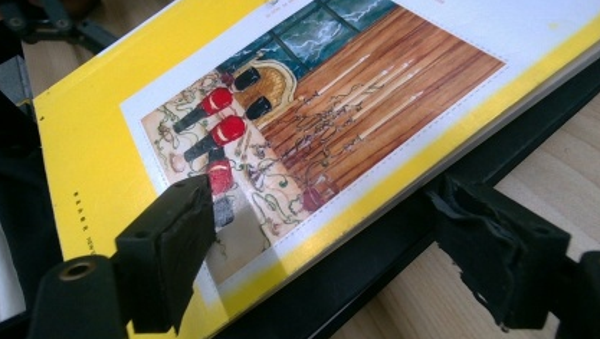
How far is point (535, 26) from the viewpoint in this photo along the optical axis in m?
0.10

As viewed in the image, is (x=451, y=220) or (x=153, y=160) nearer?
(x=451, y=220)

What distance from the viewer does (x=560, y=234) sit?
0.06m

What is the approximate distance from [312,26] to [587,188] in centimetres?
13.4

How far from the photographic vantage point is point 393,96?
0.10 meters

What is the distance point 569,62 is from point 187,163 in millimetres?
124

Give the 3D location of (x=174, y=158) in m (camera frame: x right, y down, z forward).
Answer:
(-0.045, -0.004, 0.112)

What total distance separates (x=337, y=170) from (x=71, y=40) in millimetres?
270

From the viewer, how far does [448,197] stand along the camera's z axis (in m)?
0.09

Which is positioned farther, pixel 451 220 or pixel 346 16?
pixel 346 16

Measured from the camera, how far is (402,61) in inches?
4.16

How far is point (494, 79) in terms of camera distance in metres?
0.09

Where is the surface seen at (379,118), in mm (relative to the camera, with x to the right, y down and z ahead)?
(24, -16, 97)

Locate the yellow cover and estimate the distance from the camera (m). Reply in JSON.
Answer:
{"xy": [102, 154], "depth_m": 0.122}

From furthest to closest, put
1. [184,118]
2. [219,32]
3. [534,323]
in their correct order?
[219,32] > [184,118] > [534,323]

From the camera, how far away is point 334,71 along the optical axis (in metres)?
0.11

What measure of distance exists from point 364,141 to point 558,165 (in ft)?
0.34

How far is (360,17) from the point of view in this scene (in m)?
0.13
